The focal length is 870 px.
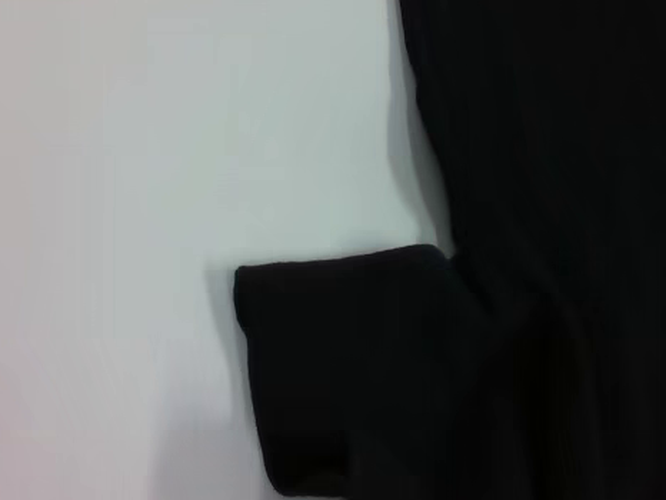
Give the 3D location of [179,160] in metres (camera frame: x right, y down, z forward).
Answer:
(-0.044, -0.026, 0.251)

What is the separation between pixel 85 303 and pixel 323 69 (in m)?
0.121

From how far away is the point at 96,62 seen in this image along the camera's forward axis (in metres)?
0.254

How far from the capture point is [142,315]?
0.732 ft

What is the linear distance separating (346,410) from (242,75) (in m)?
0.113

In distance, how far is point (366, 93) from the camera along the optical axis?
298mm

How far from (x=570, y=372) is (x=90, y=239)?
0.145 metres

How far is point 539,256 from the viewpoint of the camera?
29.0 cm

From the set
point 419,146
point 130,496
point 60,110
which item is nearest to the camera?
point 130,496

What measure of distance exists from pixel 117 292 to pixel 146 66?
7.7cm

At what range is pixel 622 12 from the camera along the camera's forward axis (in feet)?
1.248

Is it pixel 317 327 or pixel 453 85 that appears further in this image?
pixel 453 85

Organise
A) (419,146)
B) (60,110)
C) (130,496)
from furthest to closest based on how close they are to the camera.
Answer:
(419,146), (60,110), (130,496)

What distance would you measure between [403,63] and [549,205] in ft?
0.239

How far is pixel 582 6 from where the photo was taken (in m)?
0.371

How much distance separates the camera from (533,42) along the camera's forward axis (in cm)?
34.4

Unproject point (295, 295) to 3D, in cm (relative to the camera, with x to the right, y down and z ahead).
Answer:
(-1.1, 1.3, 24.5)

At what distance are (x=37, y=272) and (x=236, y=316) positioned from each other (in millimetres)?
52

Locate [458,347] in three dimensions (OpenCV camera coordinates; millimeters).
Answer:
(37, 29, 256)

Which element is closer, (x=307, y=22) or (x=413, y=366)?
(x=413, y=366)

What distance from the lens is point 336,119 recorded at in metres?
0.285

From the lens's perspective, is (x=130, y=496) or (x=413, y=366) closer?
(x=130, y=496)

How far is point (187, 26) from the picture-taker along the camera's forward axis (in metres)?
0.276
